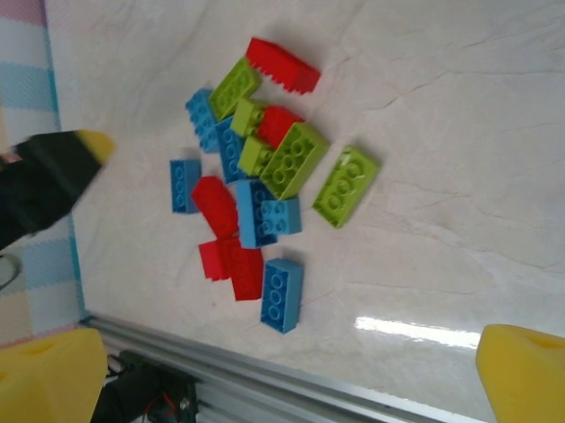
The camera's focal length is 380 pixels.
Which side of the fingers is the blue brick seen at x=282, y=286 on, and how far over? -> The TCP must translate sideways to align with the blue brick seen at x=282, y=286, by 0.3 cm left.
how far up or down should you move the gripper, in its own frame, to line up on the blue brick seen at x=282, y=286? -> The up/down move of the end effector in its own frame that lines it up with the blue brick seen at x=282, y=286 is 15.1 cm down.
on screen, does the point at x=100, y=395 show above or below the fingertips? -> In the photo, the point at x=100, y=395 is below the fingertips.
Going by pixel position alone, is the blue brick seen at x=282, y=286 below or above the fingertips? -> The blue brick seen at x=282, y=286 appears above the fingertips in the picture.
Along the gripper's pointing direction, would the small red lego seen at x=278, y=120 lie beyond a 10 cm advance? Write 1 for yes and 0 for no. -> 1
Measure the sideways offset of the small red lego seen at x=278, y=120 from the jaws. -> The horizontal offset in the image from the tool tip to the small red lego seen at x=278, y=120 is 0.7 cm left.
